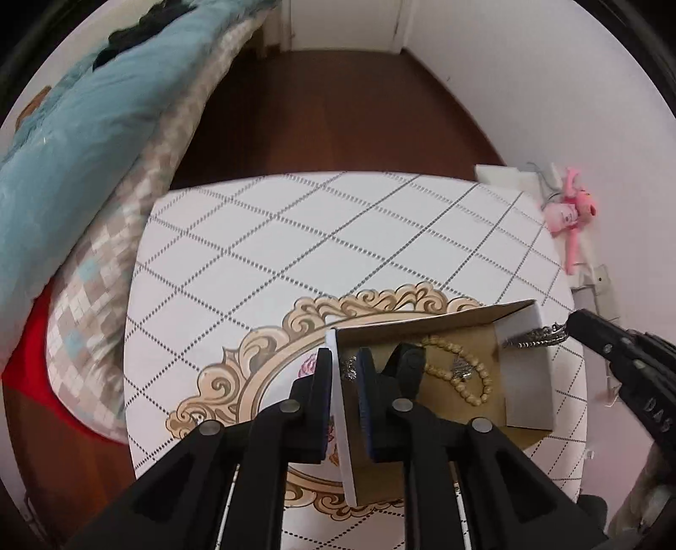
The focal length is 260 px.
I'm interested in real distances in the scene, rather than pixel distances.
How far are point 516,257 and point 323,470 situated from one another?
31.5 cm

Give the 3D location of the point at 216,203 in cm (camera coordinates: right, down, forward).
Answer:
(-14.0, -9.5, 25.9)

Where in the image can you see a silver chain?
(349, 367)

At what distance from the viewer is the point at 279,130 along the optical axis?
912 millimetres

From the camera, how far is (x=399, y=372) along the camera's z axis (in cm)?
16.3

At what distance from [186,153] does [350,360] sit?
1.11m

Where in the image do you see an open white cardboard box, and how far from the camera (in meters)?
(530, 394), 0.171 meters

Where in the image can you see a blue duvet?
[84, 119]

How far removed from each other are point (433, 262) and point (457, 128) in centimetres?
121.4

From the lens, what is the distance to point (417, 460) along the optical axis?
56 mm

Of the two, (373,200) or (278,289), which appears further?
(373,200)

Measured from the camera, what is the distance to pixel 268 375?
205 mm

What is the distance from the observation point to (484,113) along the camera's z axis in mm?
872

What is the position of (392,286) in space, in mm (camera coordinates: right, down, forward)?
(49, -1, 241)

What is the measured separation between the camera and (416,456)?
0.06 metres

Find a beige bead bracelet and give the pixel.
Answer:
(464, 377)

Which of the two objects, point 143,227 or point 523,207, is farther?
point 523,207

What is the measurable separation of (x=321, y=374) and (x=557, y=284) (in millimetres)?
340

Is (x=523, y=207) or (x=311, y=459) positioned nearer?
(x=311, y=459)

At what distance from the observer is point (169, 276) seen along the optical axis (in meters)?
0.23

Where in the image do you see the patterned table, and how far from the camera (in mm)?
(295, 237), 251 mm

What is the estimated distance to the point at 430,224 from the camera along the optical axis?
0.27 meters
